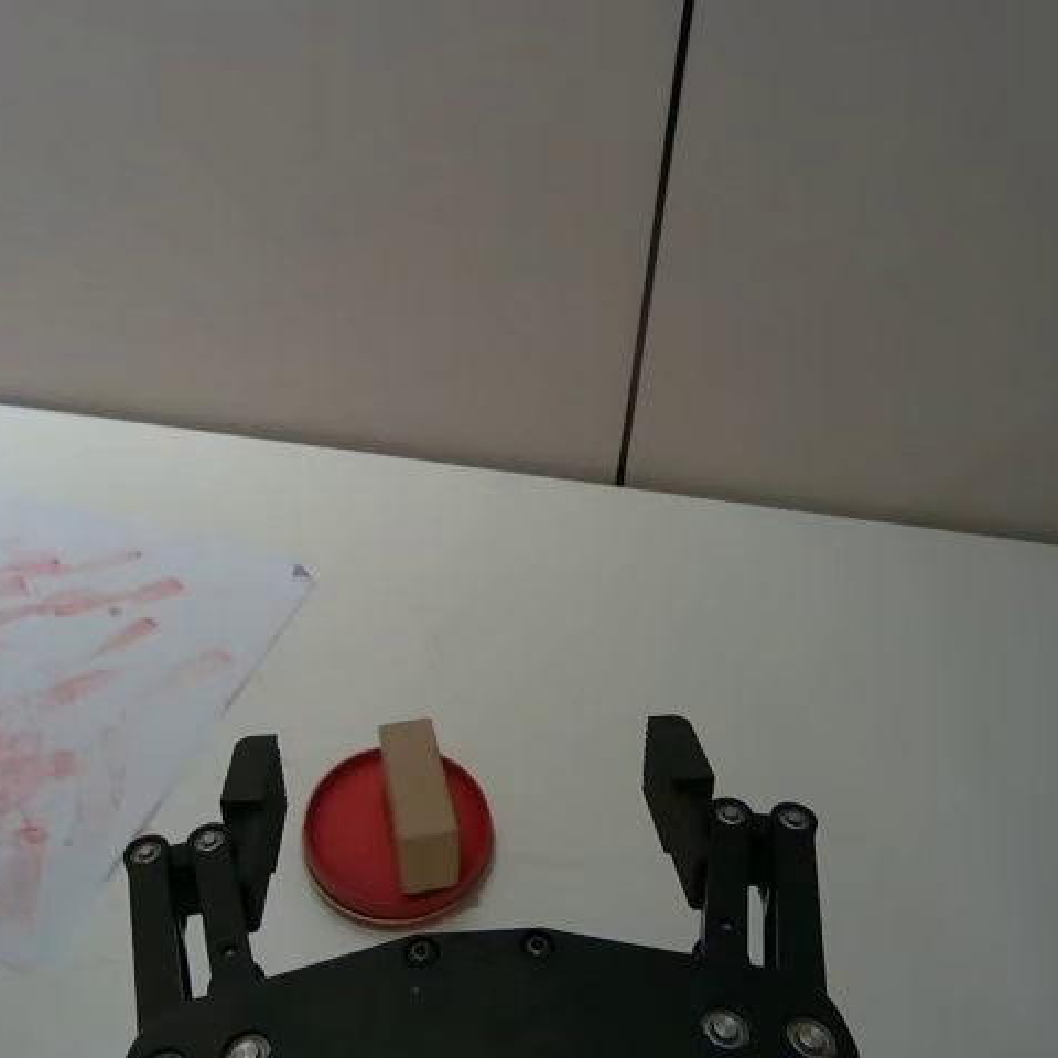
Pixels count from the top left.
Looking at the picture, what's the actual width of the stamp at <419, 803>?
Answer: 1.9 centimetres
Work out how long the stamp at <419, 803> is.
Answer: Roughly 5.3 centimetres.
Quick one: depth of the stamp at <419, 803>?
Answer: Somewhere near 26.4 centimetres.
